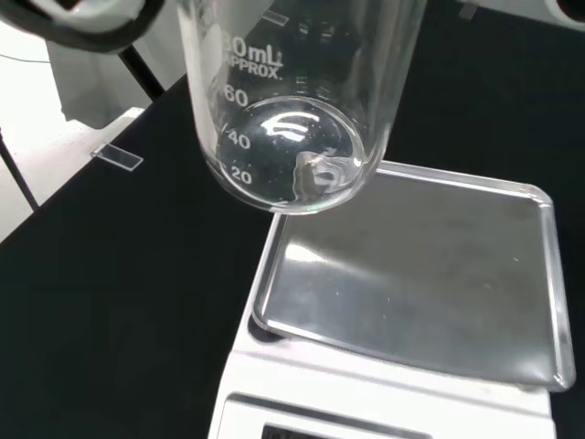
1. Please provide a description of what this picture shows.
The picture shows a clear graduated glass beaker in front of a white weighing scale with a rectangular metal platform, set on a black surface.
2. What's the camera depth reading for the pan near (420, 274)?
36.6 centimeters
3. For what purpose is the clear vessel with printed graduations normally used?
It is normally used for holding, mixing and approximately measuring liquids.
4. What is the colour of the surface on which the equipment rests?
The surface is black.
